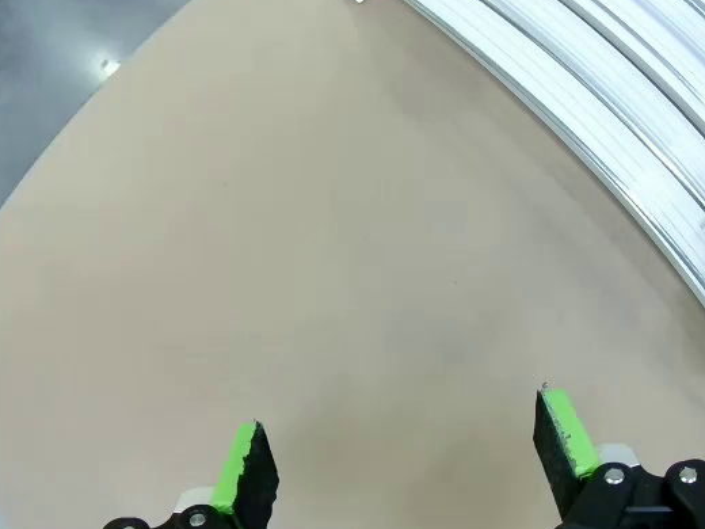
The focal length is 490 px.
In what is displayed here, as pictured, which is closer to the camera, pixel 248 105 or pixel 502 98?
pixel 502 98

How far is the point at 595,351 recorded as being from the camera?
223mm

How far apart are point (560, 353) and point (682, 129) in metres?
0.141

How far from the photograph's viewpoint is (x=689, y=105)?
0.718 ft

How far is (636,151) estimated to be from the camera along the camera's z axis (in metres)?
0.223

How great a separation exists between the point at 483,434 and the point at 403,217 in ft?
0.389

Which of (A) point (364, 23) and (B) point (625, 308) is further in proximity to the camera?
(A) point (364, 23)

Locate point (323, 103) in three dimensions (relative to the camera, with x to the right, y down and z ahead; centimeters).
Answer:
(-1.7, -9.2, 27.1)

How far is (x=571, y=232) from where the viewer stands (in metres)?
0.233

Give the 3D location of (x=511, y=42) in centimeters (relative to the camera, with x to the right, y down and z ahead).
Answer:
(8.8, -12.4, 24.5)

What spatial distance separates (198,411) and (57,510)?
0.527 feet

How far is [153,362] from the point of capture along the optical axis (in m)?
0.275

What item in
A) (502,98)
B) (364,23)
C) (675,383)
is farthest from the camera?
(364,23)

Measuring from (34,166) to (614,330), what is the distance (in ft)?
1.335

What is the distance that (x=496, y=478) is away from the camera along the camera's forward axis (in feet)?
0.742

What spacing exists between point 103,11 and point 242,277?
174.9 cm

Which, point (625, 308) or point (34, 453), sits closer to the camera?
point (625, 308)

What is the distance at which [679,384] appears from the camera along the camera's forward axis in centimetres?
21.1

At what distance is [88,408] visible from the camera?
284 mm

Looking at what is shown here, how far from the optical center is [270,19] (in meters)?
0.288

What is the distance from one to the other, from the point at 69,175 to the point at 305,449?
9.78 inches

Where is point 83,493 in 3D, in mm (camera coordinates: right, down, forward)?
(-187, 157, 279)

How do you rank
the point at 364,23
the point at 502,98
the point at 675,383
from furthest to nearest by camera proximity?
the point at 364,23 → the point at 502,98 → the point at 675,383
